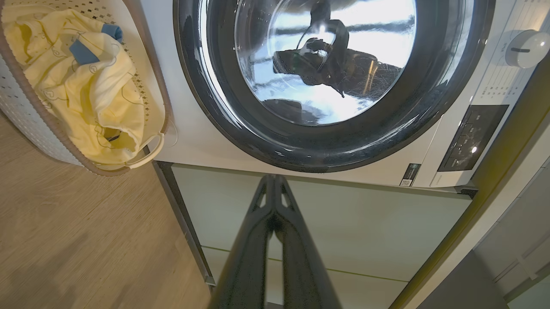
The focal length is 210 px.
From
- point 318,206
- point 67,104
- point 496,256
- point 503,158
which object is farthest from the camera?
point 496,256

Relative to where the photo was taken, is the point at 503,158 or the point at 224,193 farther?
the point at 224,193

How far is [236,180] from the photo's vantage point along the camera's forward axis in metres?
0.569

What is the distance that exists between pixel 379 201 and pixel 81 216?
66.7cm

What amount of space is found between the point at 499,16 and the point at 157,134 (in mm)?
624

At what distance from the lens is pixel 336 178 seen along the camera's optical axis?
1.592 feet

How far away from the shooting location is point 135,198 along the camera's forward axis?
58.3 centimetres

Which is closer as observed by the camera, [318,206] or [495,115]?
[495,115]

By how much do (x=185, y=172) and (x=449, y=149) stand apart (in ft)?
2.059

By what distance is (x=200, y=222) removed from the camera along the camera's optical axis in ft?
2.394

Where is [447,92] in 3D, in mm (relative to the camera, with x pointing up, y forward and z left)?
(94, 333, -282)

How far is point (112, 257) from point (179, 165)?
0.282 metres

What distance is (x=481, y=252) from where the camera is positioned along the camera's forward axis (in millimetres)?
741

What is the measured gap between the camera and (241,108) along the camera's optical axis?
41.9cm

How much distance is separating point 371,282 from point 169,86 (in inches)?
33.32

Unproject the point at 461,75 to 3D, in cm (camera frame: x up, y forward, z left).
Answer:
(11.7, 31.6, -29.3)

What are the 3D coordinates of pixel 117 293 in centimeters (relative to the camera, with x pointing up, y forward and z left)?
(-38.5, 53.5, 41.8)

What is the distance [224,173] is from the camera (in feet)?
1.845

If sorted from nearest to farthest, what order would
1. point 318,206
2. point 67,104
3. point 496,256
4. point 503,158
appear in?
point 67,104, point 503,158, point 318,206, point 496,256

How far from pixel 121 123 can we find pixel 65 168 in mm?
154

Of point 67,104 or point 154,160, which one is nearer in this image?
point 67,104

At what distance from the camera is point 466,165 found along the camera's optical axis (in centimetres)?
41.5

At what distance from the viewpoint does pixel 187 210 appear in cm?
71.9
